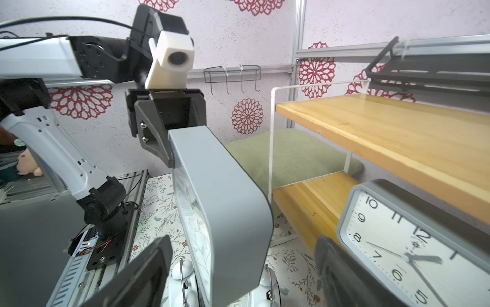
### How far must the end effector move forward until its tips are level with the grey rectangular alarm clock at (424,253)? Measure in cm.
About 5.0 centimeters.

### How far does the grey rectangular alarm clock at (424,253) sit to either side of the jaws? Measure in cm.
About 18.3 centimeters to the right.

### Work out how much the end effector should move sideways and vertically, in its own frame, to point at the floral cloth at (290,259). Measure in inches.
Move 4.3 inches to the right and 12.2 inches down.

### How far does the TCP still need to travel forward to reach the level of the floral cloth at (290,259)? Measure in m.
0.195 meters or so.

